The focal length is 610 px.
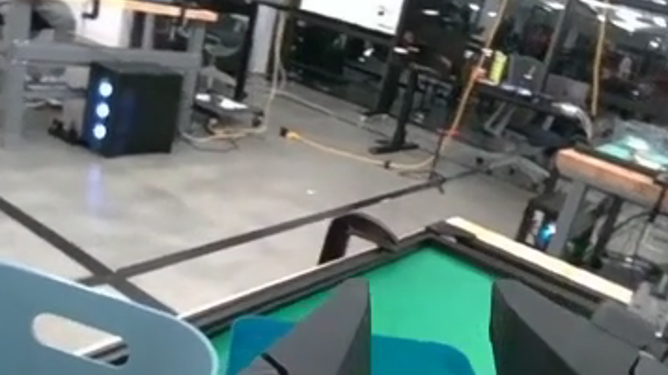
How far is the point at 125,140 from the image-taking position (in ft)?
10.655

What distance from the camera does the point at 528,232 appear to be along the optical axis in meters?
2.650

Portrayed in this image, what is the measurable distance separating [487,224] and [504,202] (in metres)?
0.578

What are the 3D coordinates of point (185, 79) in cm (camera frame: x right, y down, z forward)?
(-83.9, -61.5, 352.7)

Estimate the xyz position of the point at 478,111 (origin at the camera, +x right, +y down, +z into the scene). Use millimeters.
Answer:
(1071, -564, 4419)

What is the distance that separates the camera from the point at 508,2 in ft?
14.788

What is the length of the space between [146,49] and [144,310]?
3.423m

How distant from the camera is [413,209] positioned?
354.6 cm

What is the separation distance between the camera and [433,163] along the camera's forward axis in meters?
4.263

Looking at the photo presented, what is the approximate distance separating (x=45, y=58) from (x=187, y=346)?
3088mm

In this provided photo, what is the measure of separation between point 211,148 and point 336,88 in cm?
202.4

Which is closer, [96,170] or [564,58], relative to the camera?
[96,170]

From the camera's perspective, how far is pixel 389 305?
2.218 feet

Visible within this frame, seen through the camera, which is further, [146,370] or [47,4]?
[47,4]

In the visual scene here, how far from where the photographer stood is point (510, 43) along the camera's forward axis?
4.510 meters

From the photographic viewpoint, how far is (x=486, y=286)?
78.3 cm

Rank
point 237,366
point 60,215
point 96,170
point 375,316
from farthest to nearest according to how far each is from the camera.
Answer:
1. point 96,170
2. point 60,215
3. point 375,316
4. point 237,366

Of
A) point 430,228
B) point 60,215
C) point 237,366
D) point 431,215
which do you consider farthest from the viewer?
point 431,215

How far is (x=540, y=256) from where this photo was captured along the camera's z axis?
2.995 feet

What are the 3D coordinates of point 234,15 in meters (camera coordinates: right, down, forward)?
(-0.614, -1.066, 3.834)

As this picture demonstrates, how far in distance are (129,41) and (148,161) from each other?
776 mm

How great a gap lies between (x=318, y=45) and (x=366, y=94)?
2.179 feet

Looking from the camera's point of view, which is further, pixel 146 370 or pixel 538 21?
pixel 538 21
